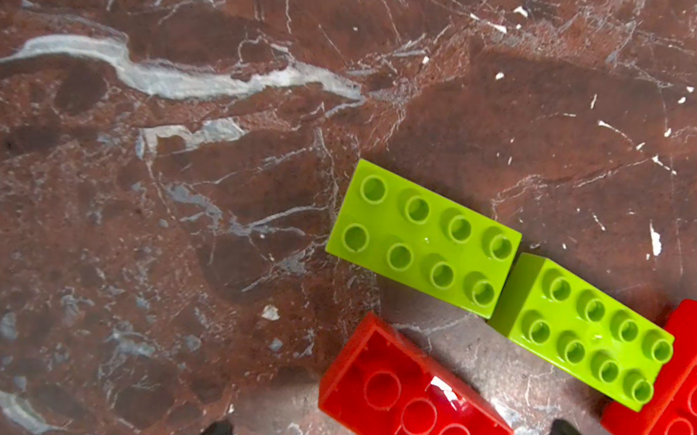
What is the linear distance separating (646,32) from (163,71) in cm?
19.3

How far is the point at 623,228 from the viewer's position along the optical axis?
0.149m

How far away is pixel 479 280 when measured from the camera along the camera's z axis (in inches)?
4.84

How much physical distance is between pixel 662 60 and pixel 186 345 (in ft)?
0.728

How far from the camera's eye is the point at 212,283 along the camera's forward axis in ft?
0.468

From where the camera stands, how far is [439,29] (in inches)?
5.68

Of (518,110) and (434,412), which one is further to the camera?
(518,110)

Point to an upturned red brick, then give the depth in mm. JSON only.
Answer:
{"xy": [414, 411], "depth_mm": 126}

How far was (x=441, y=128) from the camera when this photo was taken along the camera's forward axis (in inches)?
5.70

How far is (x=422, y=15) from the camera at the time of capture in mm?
144

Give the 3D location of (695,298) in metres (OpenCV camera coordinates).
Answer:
(0.158, 0.034, 0.151)

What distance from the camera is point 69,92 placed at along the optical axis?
0.459ft

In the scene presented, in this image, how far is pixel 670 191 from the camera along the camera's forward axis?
14.9cm

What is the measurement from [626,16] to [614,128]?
44mm

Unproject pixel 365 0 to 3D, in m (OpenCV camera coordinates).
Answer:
(0.007, -0.076, 0.143)

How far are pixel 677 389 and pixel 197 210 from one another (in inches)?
7.52
